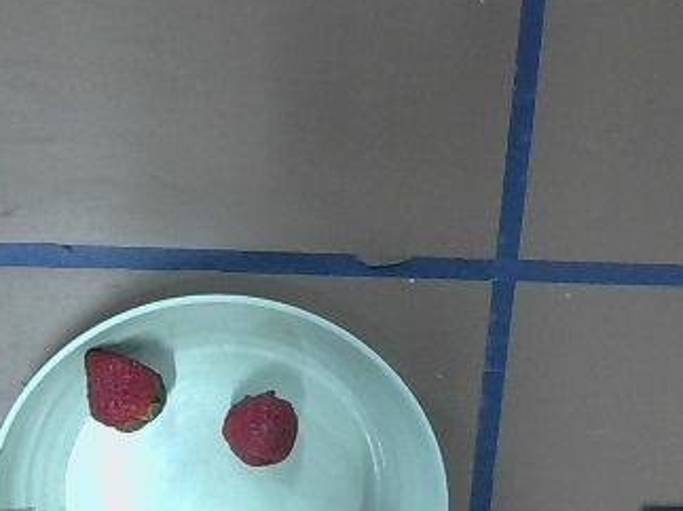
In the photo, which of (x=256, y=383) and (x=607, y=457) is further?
(x=607, y=457)

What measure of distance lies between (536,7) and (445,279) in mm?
118

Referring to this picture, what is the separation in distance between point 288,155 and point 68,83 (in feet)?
0.311

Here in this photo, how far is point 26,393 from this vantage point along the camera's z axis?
395 millimetres

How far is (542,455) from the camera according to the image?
45.3cm

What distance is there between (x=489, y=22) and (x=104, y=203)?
6.90 inches

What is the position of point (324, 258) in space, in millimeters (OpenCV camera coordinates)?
(-7, 1, 425)

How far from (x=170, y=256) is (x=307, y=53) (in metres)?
0.102

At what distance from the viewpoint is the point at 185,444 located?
16.81 inches

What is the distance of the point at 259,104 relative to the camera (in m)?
0.410

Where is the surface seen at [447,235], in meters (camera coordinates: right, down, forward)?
(0.045, -0.008, 0.428)

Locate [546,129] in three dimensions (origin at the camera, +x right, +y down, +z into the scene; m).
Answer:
(0.085, -0.052, 0.424)

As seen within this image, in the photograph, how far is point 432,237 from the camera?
428mm

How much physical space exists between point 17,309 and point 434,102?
0.646 feet

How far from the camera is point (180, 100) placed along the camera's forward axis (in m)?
0.406

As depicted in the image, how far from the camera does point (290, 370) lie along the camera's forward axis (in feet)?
1.389

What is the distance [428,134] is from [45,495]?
0.741 feet

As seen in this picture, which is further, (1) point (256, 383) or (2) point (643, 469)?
(2) point (643, 469)

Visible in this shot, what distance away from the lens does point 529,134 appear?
0.424m

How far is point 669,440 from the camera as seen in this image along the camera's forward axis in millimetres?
457

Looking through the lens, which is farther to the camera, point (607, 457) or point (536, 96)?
point (607, 457)
